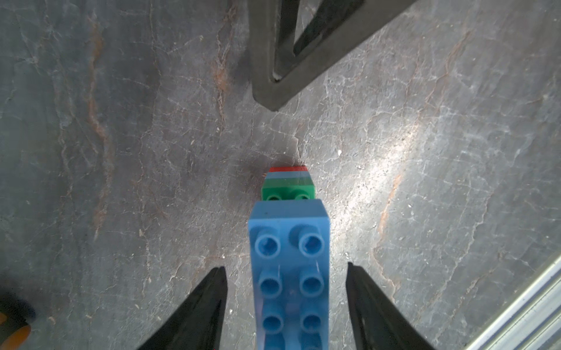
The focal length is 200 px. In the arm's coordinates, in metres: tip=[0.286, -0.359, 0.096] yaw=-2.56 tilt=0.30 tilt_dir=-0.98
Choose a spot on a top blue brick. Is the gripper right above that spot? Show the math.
Top blue brick: at (289, 272)
Spot straight below the gripper: (283, 281)
Error right in the picture ≈ 0.002 m
Error up in the picture ≈ 0.016 m
Picture right, in the arm's axes = (cos(yaw), sin(yaw)) = (cos(-2.56), sin(-2.56)) = (-0.836, -0.549)
Picture up, in the arm's axes = (-sin(yaw), cos(yaw)) = (0.549, -0.836)
Move = error right * picture right + error up * picture up = 0.002 * (-0.836, -0.549) + 0.016 * (0.549, -0.836) = (0.007, -0.014) m
Goal = tip + move = (0.286, -0.359) + (0.007, -0.014) = (0.293, -0.373) m
Length of the move = sqrt(0.007^2 + (-0.014)^2) = 0.016 m
Lined up (within 0.02 m)? 0.016 < 0.02, so yes
